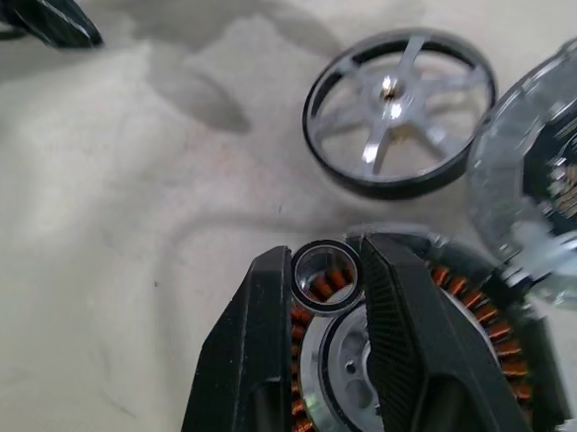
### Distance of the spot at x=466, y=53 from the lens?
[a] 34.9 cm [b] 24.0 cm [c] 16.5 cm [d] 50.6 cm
c

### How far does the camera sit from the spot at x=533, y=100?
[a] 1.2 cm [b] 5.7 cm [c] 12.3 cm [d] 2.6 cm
c

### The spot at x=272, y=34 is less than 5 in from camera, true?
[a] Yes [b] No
b

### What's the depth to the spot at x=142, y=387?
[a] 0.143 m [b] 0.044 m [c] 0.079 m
a

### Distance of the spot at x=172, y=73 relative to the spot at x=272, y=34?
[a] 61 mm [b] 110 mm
a

